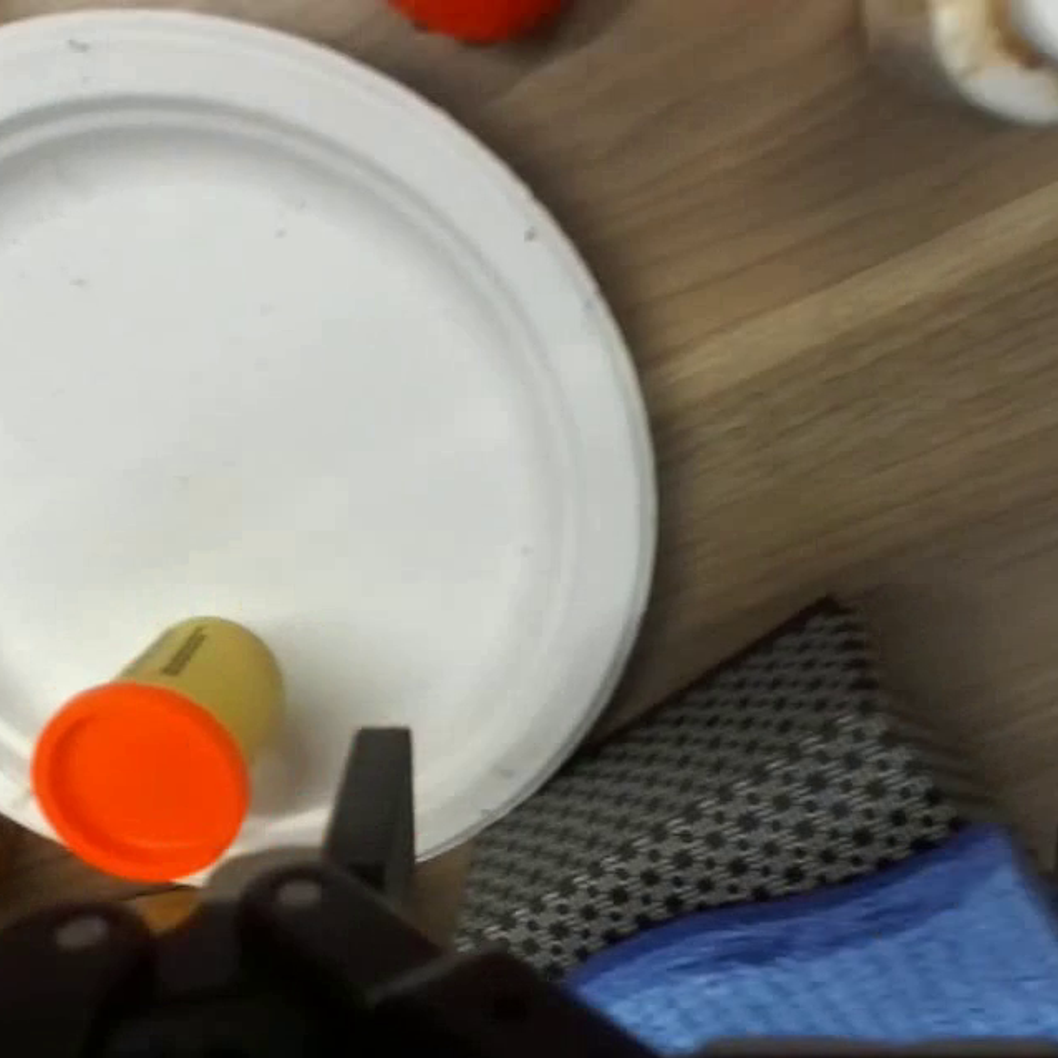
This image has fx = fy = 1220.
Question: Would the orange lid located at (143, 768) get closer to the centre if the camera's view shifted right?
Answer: no

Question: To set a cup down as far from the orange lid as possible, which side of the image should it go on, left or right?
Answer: right

